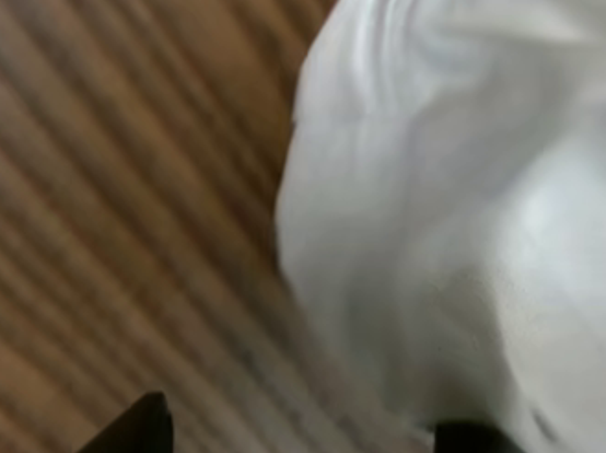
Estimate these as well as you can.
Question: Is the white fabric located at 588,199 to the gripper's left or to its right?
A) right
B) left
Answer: A

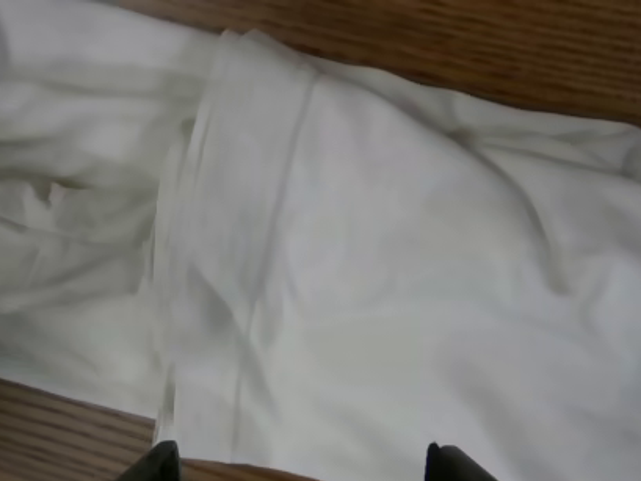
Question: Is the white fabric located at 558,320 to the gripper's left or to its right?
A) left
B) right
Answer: B

